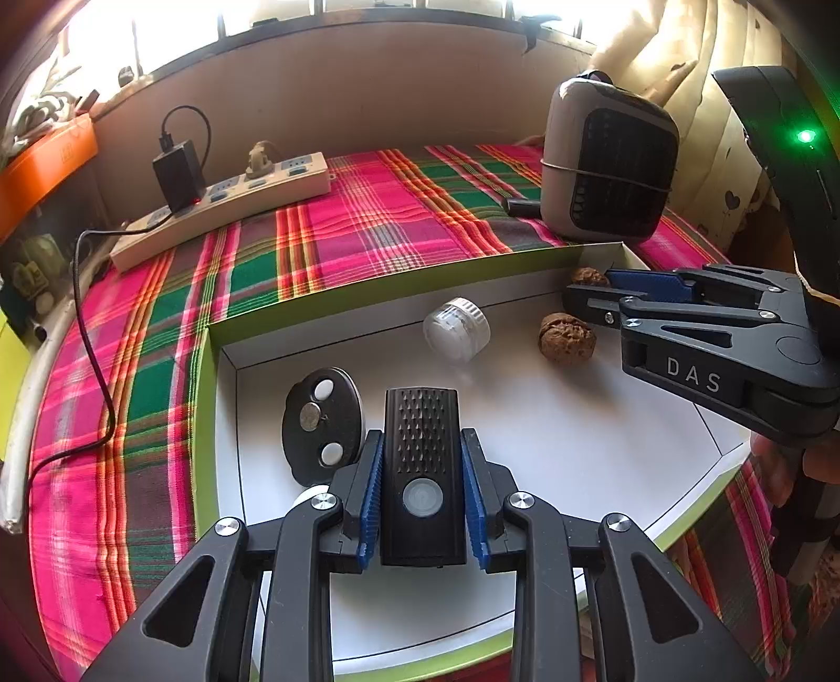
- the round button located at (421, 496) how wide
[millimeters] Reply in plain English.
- Width-wise, the round button located at (421, 496) comes in at 13 mm.
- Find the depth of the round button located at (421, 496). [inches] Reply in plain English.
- The range from the camera to the round button located at (421, 496) is 3.8 in.
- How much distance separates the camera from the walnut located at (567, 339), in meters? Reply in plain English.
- From the lens, the walnut located at (567, 339) is about 0.136 m away.
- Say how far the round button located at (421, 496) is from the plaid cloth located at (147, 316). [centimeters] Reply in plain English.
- The direct distance between the round button located at (421, 496) and the plaid cloth located at (147, 316) works out to 23.5 cm.
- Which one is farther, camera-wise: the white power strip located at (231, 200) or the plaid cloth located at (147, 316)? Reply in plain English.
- In terms of distance to the camera, between the white power strip located at (231, 200) and the plaid cloth located at (147, 316) the larger belongs to the white power strip.
